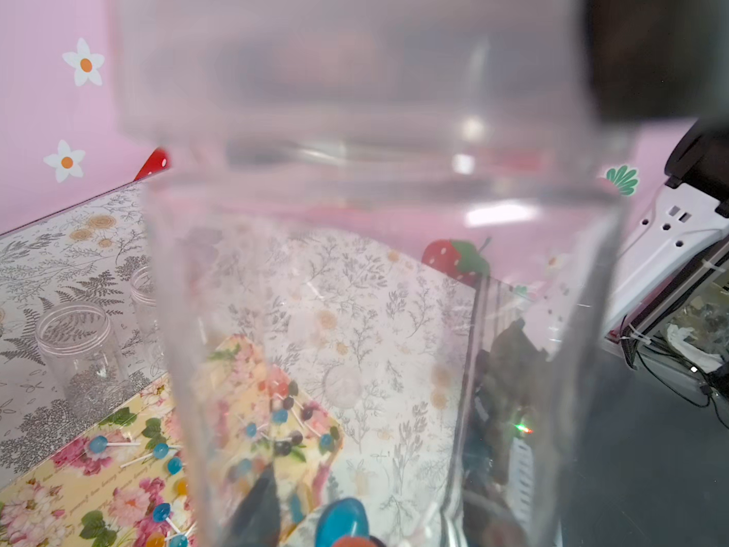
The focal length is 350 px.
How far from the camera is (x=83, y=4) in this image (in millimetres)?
536

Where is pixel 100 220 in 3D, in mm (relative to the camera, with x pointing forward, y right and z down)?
(595, -439, -82)

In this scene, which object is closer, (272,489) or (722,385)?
(272,489)

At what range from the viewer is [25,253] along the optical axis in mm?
512

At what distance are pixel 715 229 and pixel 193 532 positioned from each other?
1.749 feet

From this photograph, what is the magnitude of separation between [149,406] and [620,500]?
59.0 cm

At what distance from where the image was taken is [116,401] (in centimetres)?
39.0

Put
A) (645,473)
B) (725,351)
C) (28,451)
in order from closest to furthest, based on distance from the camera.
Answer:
(28,451), (645,473), (725,351)

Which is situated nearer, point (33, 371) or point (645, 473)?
point (33, 371)

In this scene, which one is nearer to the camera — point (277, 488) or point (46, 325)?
point (277, 488)

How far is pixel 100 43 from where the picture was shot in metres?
0.57

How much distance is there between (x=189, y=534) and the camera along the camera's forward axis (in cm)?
31.1

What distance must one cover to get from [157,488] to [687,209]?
55.8 centimetres

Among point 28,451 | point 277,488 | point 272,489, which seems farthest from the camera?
point 28,451

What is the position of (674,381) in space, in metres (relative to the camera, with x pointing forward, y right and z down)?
(0.614, 0.576, 0.187)

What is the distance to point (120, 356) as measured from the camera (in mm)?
430

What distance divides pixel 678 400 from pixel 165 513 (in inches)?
30.75

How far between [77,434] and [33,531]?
8.4 centimetres

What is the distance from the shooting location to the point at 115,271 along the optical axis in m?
0.52

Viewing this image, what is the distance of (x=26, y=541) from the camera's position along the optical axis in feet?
0.94

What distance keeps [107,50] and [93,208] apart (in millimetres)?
240

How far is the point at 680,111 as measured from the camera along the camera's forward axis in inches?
2.40

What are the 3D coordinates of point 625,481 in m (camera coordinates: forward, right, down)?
(0.446, 0.354, 0.264)
